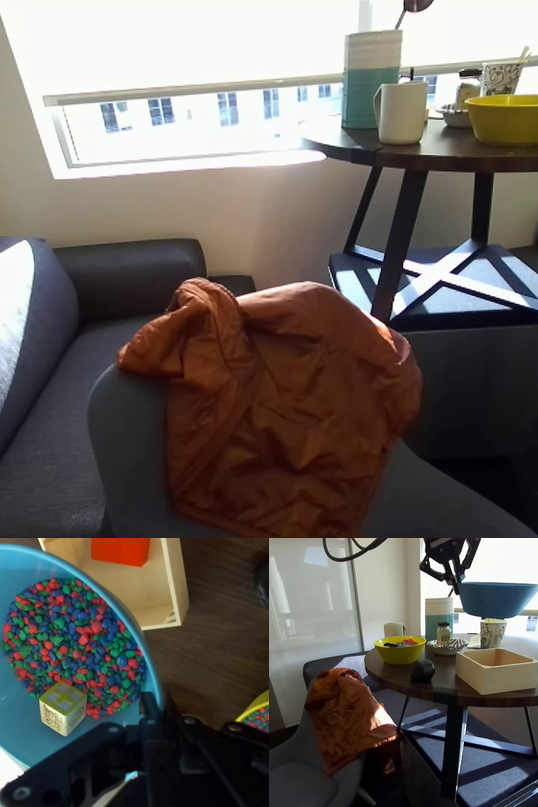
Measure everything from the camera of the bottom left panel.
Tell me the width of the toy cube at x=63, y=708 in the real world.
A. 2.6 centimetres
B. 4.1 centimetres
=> B. 4.1 centimetres
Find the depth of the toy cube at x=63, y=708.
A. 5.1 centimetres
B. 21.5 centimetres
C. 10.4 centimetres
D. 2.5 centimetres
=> B. 21.5 centimetres
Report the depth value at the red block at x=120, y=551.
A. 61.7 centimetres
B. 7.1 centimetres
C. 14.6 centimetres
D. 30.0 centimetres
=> D. 30.0 centimetres
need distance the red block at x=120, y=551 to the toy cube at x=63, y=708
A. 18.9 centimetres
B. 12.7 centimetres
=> A. 18.9 centimetres
